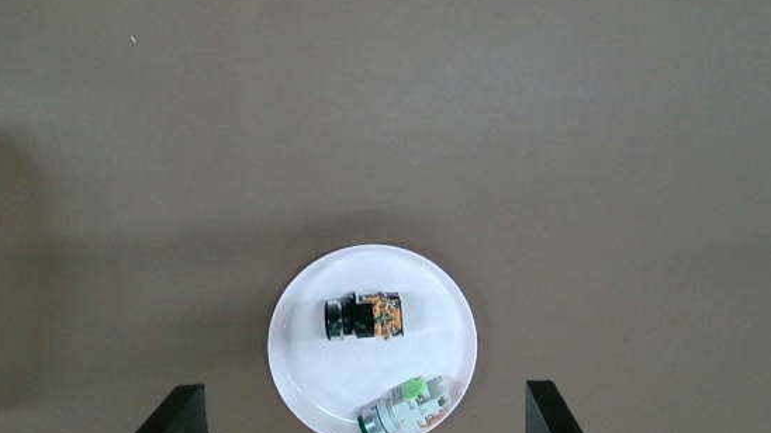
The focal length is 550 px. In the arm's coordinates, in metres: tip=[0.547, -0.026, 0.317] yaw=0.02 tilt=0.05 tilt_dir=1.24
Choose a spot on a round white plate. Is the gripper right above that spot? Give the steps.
Round white plate: pixel (328, 378)
Where the gripper would land: (379, 237)
Gap right in the picture ≈ -0.048 m
Gap up in the picture ≈ -0.129 m
Picture right, in the arm's axes = (cos(yaw), sin(yaw)) = (cos(0.02), sin(0.02)) = (1.000, 0.020)
Picture up, in the arm's axes = (-sin(yaw), cos(yaw)) = (-0.020, 1.000)
Move = gap right × picture right + gap up × picture up = -0.048 × (1.000, 0.020) + (-0.129) × (-0.020, 1.000) = (-0.045, -0.130) m
Target = tip + move = (0.547, -0.026) + (-0.045, -0.130) = (0.502, -0.156) m
Distance to move = √((-0.045)² + (-0.130)²) = 0.138 m
Lined up (within 0.02 m)? 0.138 ≥ 0.02, so no
